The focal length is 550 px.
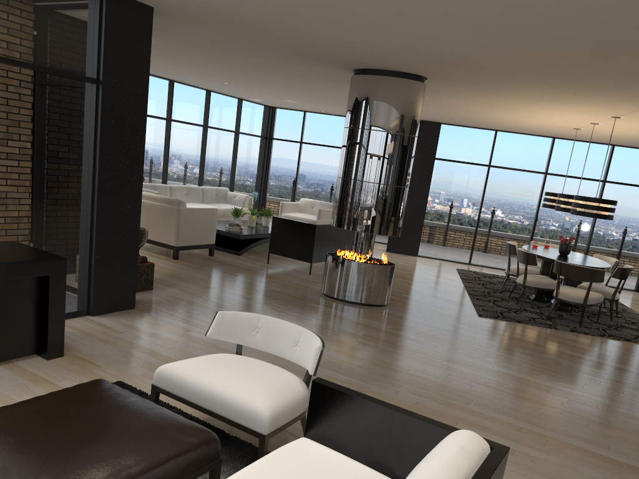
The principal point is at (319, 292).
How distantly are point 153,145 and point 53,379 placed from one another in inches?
293

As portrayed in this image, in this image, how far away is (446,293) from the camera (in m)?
8.24

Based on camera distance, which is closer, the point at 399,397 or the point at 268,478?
the point at 268,478

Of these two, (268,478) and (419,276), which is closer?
(268,478)

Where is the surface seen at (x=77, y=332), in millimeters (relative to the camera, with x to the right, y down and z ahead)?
(-2005, 331, 4568)

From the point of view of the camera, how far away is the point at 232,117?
11789 mm

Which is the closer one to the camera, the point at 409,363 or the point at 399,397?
the point at 399,397

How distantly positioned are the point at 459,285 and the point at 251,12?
575 centimetres

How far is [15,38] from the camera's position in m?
3.99

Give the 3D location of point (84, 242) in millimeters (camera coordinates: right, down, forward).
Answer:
(-2077, -436, 4870)

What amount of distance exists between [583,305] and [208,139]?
308 inches

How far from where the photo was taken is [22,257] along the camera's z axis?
12.1 feet

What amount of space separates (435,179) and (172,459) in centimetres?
1007

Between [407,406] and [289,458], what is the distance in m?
2.04

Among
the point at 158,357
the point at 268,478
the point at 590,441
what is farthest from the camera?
the point at 158,357

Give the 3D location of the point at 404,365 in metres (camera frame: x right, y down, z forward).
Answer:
(0.75, 0.65, 4.88)

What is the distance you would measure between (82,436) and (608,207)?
23.5ft

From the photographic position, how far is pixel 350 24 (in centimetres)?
444

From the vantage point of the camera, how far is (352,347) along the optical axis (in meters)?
5.16

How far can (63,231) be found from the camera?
4675mm

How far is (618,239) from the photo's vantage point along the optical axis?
1090 cm

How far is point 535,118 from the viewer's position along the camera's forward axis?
8.42 m

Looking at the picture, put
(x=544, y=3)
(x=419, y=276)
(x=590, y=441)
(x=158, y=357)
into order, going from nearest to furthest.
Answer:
(x=544, y=3) < (x=590, y=441) < (x=158, y=357) < (x=419, y=276)
